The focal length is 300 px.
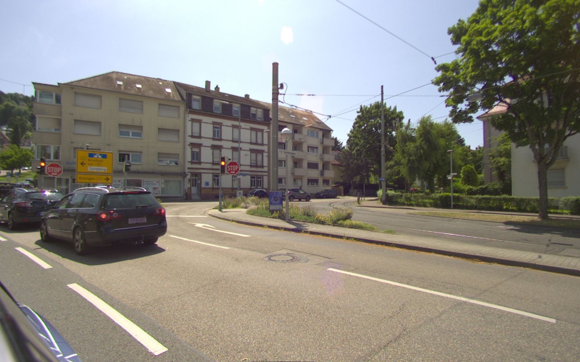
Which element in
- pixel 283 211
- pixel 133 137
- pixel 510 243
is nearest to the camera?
pixel 510 243

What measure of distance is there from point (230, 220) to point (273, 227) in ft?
10.6

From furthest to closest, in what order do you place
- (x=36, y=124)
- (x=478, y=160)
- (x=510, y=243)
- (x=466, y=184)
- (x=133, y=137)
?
(x=478, y=160), (x=466, y=184), (x=133, y=137), (x=36, y=124), (x=510, y=243)

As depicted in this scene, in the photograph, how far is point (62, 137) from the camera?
1265 inches

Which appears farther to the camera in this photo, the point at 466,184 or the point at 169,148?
the point at 466,184

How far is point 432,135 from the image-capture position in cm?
2846

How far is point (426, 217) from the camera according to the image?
17.7 metres

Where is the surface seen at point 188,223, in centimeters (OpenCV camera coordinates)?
(-419, 183, 1309)

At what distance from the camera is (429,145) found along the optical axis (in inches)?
1100

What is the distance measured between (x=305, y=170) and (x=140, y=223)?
43619 mm

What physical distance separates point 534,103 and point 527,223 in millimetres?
5373

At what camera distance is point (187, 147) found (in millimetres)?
38644

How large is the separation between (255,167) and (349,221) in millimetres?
35036

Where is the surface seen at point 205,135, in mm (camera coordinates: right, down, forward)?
(-10698, -5816, 40243)

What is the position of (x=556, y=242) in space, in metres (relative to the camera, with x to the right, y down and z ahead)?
(7.93, 1.79, 8.80)

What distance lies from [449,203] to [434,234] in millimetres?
16221

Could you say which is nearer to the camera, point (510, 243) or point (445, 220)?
point (510, 243)

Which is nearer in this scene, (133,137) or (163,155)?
(163,155)

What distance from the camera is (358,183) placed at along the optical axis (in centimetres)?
7248

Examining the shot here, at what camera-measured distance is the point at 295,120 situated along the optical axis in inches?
2042

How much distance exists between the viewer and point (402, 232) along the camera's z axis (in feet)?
36.2

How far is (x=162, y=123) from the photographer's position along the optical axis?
3722 centimetres

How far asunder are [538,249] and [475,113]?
11911mm
